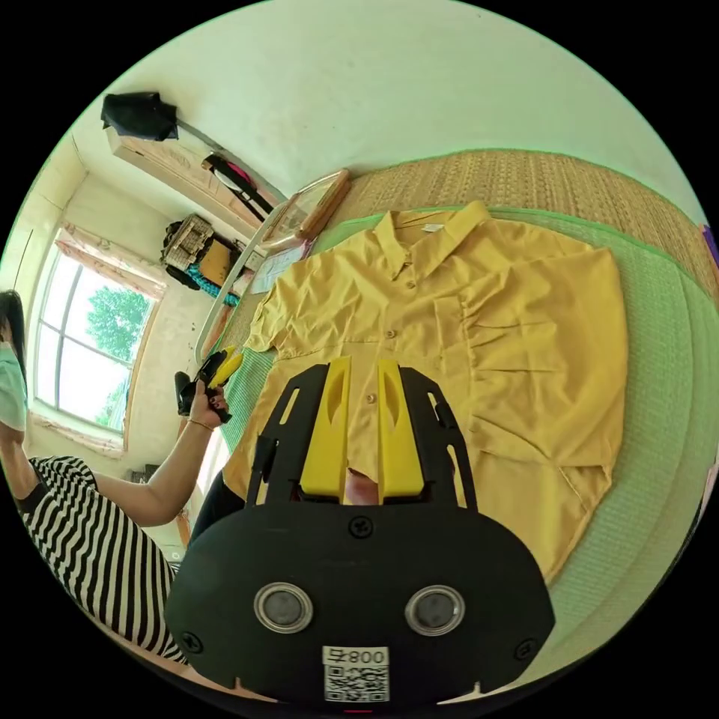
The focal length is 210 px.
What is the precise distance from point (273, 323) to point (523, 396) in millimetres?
713

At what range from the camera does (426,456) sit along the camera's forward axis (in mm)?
68

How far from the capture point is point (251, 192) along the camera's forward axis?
99.2cm

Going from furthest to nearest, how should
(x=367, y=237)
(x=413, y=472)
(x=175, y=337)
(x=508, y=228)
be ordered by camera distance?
(x=175, y=337) > (x=367, y=237) > (x=508, y=228) > (x=413, y=472)

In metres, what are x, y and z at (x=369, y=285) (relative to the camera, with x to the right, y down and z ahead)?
(0.017, -0.183, 0.466)

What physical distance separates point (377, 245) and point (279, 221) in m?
0.838

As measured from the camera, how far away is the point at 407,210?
510 mm

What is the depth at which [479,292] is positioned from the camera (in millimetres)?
301

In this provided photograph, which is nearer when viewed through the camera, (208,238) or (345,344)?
(345,344)

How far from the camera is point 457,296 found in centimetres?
32.6

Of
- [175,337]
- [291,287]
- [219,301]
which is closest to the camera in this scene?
[291,287]

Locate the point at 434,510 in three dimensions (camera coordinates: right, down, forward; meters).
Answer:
(0.020, 0.040, 0.048)

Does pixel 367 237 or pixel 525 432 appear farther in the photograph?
pixel 367 237

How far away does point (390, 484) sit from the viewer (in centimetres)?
6.0

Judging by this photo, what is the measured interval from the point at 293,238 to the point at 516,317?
81.0cm

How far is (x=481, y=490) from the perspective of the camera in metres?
0.233

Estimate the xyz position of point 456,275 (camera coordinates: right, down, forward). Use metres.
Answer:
(0.181, -0.170, 0.358)

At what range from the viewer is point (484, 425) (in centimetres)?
25.7

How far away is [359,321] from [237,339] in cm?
71.1

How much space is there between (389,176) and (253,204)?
102.5 centimetres

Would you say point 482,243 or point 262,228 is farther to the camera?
point 262,228

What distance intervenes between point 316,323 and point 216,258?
2840 mm

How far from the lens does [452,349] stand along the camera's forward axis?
326 millimetres
